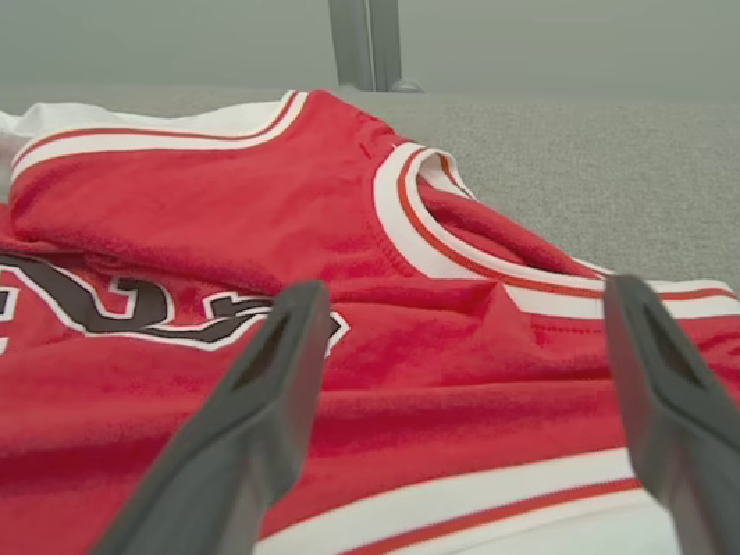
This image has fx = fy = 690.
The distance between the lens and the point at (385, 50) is 75.2 cm.
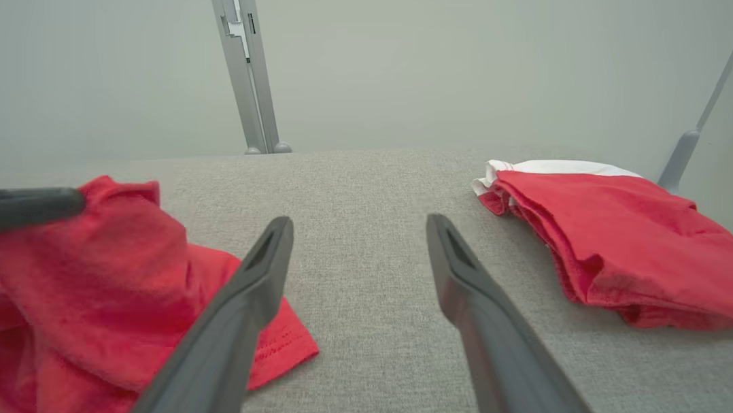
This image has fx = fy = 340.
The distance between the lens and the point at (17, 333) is 15.1 cm.
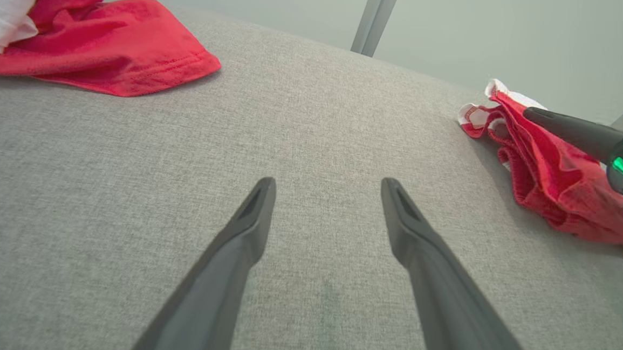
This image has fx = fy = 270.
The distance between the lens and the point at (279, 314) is 13.5 cm.
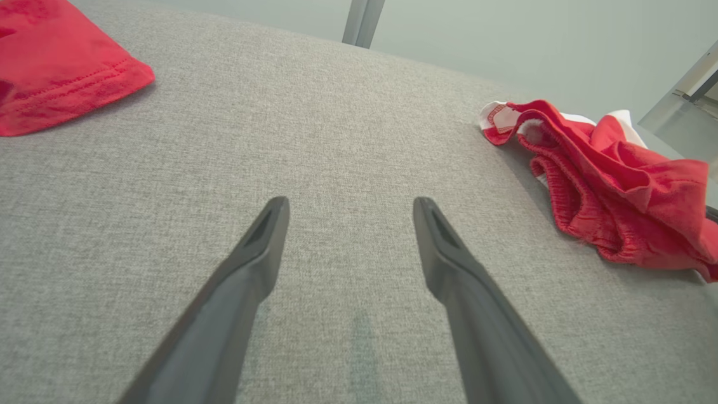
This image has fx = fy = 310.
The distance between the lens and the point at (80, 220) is 13.0 cm.
